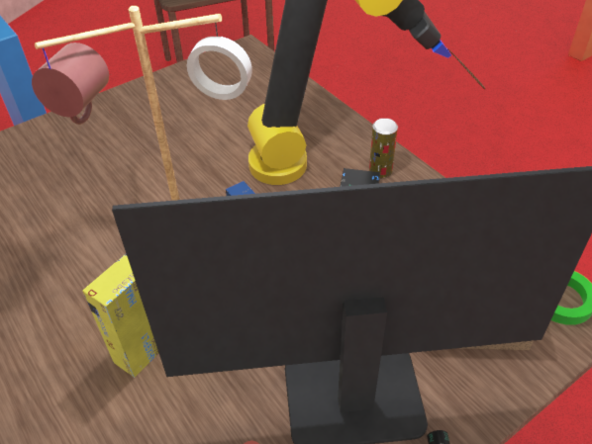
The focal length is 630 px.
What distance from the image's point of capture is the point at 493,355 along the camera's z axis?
110.6 cm

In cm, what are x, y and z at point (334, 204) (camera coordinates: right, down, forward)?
(4.3, -2.0, 71.5)

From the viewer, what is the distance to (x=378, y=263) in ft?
2.628

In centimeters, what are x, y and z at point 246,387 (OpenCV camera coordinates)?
(-8.3, 28.1, 107.4)

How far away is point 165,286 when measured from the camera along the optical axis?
792mm

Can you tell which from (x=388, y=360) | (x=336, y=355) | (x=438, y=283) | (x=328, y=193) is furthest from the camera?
(x=388, y=360)

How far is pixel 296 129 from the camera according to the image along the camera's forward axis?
53.23 inches

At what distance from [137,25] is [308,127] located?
66.3cm

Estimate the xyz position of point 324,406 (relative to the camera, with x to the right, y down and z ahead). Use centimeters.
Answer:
(4.6, 30.3, 103.6)

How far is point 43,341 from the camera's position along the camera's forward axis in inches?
45.10

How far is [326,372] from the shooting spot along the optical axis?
107.9cm

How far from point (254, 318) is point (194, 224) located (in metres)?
0.202

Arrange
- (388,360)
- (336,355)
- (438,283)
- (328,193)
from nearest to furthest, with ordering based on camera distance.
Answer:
(328,193), (438,283), (336,355), (388,360)

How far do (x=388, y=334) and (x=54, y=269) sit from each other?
705 millimetres

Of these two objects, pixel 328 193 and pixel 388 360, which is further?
pixel 388 360

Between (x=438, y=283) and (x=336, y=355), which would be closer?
(x=438, y=283)

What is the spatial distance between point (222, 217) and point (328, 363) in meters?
0.474

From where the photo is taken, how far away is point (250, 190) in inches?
53.22

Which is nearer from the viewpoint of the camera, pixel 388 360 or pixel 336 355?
pixel 336 355

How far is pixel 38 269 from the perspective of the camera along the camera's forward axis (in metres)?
1.262

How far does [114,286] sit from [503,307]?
57.7 cm

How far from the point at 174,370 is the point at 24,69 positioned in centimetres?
135.0

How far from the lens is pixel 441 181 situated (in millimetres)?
709
